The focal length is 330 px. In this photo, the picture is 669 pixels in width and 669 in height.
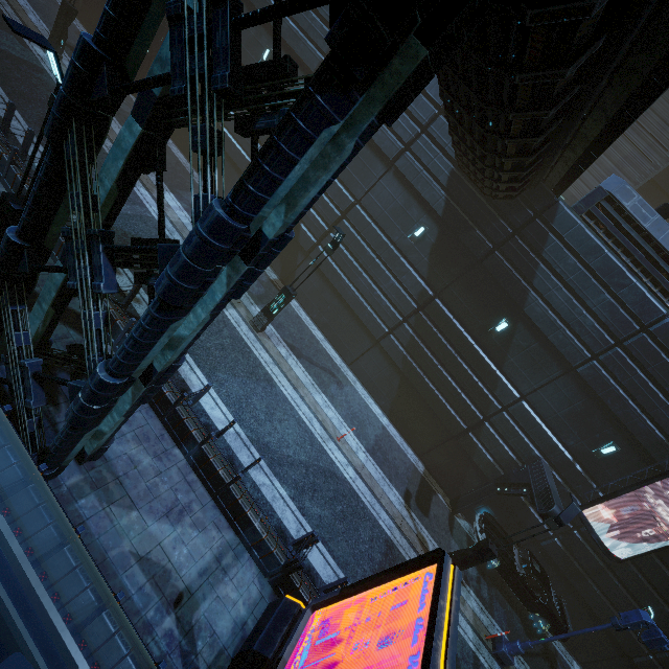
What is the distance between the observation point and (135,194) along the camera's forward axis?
46.8 feet

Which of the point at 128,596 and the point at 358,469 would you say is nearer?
the point at 128,596

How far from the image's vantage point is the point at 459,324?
15.6 m

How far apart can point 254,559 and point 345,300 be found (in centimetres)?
1209

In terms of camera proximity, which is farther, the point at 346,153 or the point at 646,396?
the point at 646,396

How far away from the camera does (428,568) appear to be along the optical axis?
5.94 metres

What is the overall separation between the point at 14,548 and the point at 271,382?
985cm

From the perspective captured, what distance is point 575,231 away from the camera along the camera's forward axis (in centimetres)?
1314

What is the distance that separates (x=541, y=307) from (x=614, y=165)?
14.4m

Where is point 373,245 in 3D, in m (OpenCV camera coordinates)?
(1.92, -4.39, 16.42)

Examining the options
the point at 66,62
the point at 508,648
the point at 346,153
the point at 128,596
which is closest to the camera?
the point at 346,153

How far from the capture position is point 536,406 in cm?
1491

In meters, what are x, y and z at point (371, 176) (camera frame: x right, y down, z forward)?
(1.79, -7.63, 16.12)

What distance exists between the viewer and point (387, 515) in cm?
1292

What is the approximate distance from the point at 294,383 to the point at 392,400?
6187mm

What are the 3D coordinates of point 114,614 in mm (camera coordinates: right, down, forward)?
(-3924, 4986, 5965)

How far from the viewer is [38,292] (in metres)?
8.63

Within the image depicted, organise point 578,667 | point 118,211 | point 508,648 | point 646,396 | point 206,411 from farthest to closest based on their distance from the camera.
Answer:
1. point 578,667
2. point 646,396
3. point 508,648
4. point 206,411
5. point 118,211

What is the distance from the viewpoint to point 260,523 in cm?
828

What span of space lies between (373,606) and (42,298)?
11580 millimetres

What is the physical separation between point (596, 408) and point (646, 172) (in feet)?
53.6

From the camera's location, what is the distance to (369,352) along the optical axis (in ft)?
58.0

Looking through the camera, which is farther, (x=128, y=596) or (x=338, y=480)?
(x=338, y=480)
